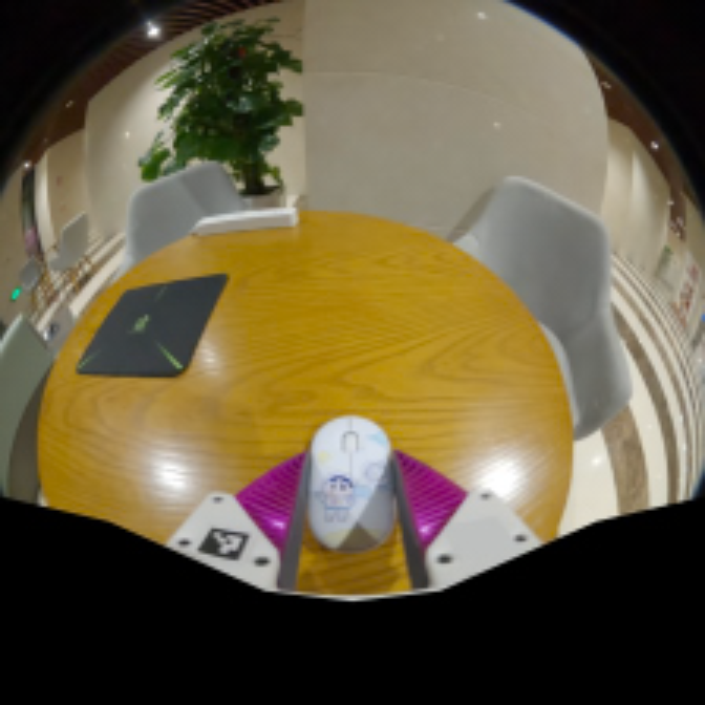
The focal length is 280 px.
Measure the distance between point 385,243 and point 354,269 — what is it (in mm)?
106

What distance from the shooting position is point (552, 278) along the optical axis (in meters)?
0.757

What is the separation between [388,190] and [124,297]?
2.941ft

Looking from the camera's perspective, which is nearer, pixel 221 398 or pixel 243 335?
pixel 221 398

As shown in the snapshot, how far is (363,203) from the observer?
912 mm

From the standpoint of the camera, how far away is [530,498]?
17.0 cm

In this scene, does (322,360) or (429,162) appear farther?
(429,162)

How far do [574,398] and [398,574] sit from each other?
75.8 centimetres

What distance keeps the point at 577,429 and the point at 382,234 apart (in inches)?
27.66

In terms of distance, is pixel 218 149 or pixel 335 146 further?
pixel 218 149

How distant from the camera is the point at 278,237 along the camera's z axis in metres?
0.476

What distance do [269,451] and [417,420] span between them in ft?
0.421

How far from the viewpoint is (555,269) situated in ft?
2.417

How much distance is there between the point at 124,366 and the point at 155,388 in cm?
8.2

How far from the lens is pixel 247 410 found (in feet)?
0.768

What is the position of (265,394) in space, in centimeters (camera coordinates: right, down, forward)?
(-8.1, 4.0, 24.6)

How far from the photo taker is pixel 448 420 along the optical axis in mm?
229

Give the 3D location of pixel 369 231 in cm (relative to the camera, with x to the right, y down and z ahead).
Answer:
(3.2, -22.9, 49.0)

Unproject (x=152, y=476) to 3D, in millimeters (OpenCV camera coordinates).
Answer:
(-182, 114, 179)

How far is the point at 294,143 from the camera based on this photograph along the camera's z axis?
2.818 meters

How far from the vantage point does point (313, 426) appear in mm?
226

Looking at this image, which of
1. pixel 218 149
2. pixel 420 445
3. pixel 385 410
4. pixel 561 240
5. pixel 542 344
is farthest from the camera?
pixel 218 149

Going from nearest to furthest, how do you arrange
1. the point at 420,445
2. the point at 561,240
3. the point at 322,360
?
the point at 420,445, the point at 322,360, the point at 561,240
